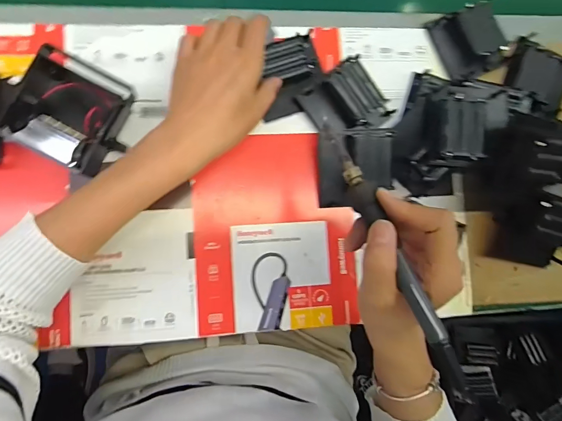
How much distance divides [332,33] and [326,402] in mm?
411

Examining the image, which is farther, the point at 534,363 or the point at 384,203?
the point at 534,363

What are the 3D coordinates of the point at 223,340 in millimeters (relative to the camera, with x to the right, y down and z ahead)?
(-67, 149, 424)

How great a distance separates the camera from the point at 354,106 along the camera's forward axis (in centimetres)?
38.3

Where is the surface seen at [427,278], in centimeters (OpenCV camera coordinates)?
(9.7, 4.6, 26.1)

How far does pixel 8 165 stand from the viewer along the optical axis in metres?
0.338

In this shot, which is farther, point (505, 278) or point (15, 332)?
point (505, 278)

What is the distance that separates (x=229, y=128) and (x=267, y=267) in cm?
15.5

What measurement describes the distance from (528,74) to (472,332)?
0.682 m

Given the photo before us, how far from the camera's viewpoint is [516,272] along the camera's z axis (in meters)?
0.439

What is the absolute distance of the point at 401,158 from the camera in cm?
40.1

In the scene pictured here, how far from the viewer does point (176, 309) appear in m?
0.358

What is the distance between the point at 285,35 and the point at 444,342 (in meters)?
0.313

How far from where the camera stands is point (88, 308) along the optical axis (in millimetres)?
341

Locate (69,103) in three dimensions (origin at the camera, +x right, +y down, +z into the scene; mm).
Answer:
(-205, -103, 336)

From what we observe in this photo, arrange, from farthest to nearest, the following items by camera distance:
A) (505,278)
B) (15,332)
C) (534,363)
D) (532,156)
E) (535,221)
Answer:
(534,363)
(505,278)
(535,221)
(532,156)
(15,332)

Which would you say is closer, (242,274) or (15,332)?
(15,332)

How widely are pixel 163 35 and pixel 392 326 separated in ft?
1.137

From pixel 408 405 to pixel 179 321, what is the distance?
0.221 metres

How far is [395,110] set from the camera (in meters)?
0.401

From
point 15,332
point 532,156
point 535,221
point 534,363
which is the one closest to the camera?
point 15,332

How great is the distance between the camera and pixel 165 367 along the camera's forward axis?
41.7 cm

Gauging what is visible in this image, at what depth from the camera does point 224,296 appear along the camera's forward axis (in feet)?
1.209
